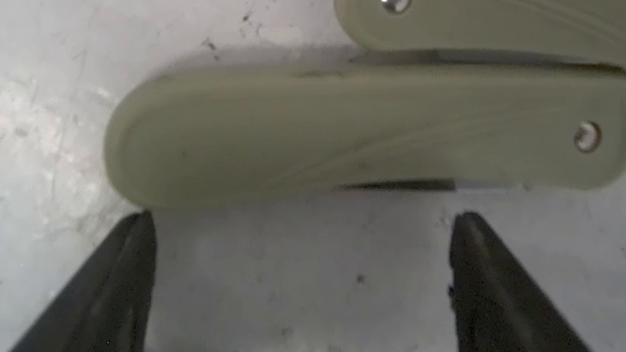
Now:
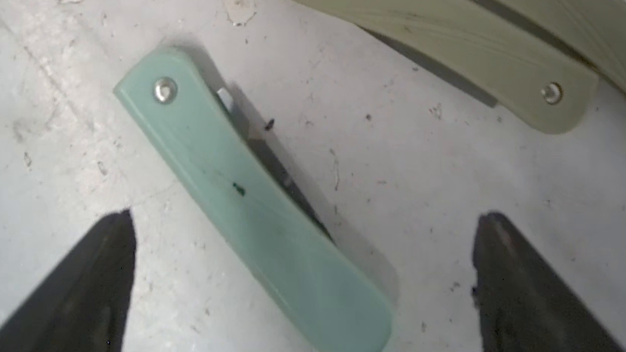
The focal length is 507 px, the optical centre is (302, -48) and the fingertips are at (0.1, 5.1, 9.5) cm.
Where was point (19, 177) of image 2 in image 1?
out of view
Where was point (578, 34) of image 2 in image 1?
[588, 38]
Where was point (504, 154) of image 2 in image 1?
[549, 225]
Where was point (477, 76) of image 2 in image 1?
[482, 170]
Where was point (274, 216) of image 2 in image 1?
out of view
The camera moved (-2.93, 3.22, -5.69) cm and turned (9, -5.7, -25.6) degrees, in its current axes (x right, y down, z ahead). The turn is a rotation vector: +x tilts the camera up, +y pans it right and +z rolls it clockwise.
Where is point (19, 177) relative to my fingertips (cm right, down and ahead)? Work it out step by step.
In image 1: out of view, so can't triangulate
Depth by eye ≈ 14.5 cm
Right of the camera ≈ -8.1 cm
Down from the camera ≈ 6.0 cm
Offset = (right, down, depth) − fingertips = (-8.1, 6.0, 14.5) − (0.1, 5.1, 9.5) = (-8.2, 0.9, 5.0) cm
Between the fingers? no
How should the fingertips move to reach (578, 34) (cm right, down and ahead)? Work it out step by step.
In image 1: (588, 38)
Lens distortion: small
With the camera's turn undone = (588, 38) rotated by (-9, 5.7, 25.6) degrees = (584, 273)
Shift in y = 273 − 34 = 239 px
Pixels from centre = 273 − (-48) = 321 px
Depth = (focal length × move down − pixels from centre × move ahead) / shift = (507 × 3.22 − 321 × (-5.69)) / 239 = (1632.54 − (-1826.49)) / 239 = 3459.03 / 239 = 14.5 cm
Right of the camera = (x − centre x) × depth / focal length = (578 − 302) × 14.5 / 507 = 7.9 cm
Down from the camera = (y − centre y) × depth / focal length = (34 − (-48)) × 14.5 / 507 = 2.3 cm
Offset = (right, down, depth) − fingertips = (7.9, 2.3, 14.5) − (0.1, 5.1, 9.5) = (7.8, -2.8, 5.0) cm
Between the fingers? no
